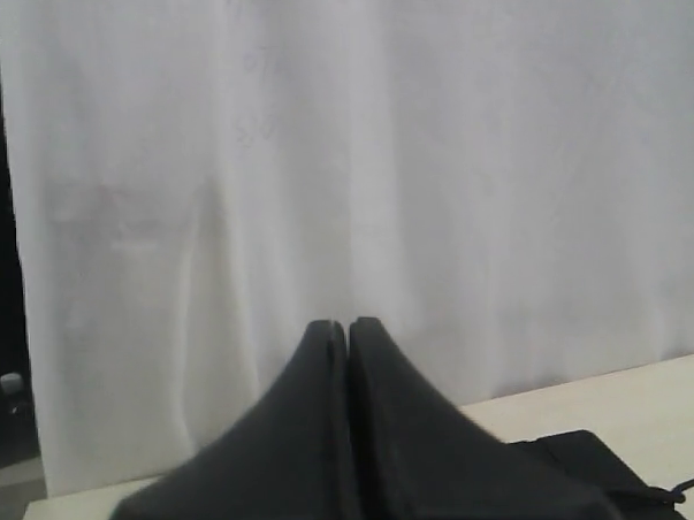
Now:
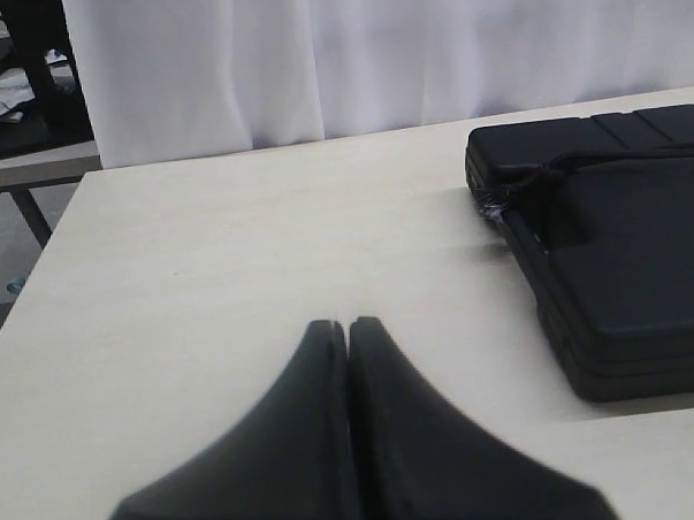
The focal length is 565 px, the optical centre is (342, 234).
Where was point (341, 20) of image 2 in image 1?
[282, 344]
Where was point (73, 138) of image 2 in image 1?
[17, 455]
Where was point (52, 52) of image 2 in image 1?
[8, 369]
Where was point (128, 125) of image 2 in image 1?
[77, 452]
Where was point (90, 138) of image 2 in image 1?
[35, 454]
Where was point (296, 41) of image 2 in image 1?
[243, 367]
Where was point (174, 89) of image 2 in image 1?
[126, 415]
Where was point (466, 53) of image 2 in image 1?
hidden
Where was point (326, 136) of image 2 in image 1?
hidden
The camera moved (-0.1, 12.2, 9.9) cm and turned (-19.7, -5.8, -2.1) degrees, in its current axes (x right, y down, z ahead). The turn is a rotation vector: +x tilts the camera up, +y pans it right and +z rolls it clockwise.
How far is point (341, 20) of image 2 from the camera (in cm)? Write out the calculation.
In image 1: (282, 344)
Lens distortion: small
Corrected for the turn = (282, 344) rotated by (19.7, 5.8, 2.1) degrees = (340, 146)
Parallax in y = 146 - 20 = 126 px
Pixels from centre = 146 - 234 = -88 px
Depth = (focal length * move down - pixels from centre * move ahead) / parallax = (565 * 12.2 - (-88) * 9.9) / 126 = (6893 - (-871.2)) / 126 = 7764.2 / 126 = 61.6 cm
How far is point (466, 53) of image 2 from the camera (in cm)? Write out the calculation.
In image 1: hidden, so can't triangulate
Depth by eye: about 66.8 cm
